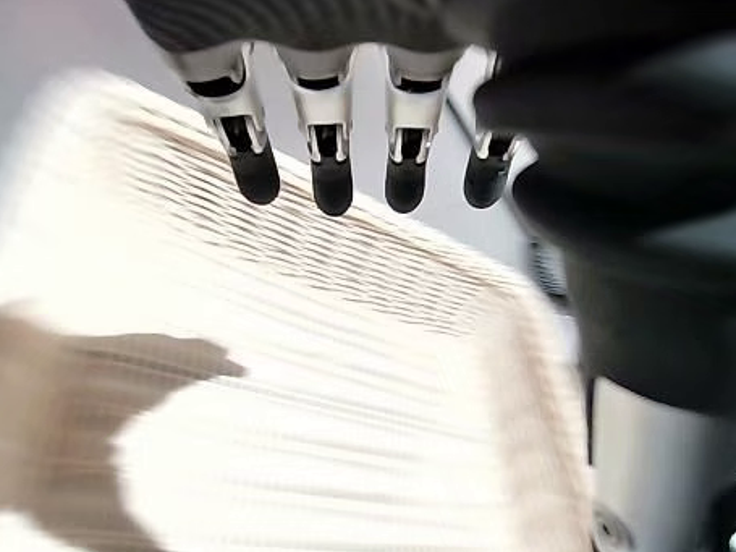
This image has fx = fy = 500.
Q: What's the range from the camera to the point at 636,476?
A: 8.5 cm
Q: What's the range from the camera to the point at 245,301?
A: 31.0 cm
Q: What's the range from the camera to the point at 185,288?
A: 29.2 cm
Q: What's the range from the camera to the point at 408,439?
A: 32.3 cm
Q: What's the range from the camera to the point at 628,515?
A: 9.1 cm
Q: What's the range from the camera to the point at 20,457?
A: 20.0 cm
